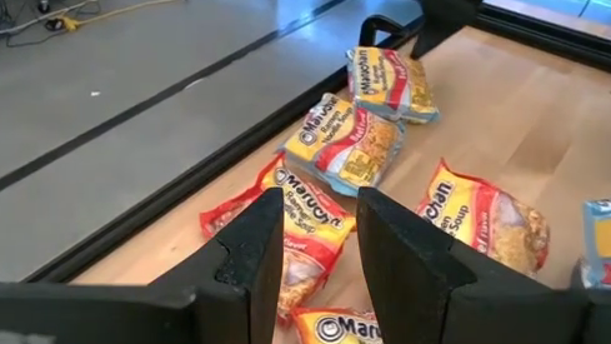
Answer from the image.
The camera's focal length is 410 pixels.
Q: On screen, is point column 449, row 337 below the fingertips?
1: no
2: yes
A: 2
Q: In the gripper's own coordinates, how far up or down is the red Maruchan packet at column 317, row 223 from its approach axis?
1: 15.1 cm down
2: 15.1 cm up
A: 1
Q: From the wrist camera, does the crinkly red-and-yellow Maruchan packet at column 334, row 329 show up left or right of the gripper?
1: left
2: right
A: 2
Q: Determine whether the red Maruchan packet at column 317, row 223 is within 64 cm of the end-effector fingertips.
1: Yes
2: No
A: 1
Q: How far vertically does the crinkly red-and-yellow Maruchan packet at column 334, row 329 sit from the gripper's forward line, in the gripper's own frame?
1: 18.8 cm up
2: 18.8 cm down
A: 2
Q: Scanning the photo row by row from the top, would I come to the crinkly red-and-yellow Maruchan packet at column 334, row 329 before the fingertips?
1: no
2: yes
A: 1
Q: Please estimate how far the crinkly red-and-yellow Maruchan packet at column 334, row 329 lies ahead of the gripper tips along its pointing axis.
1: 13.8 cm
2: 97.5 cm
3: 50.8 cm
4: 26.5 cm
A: 1
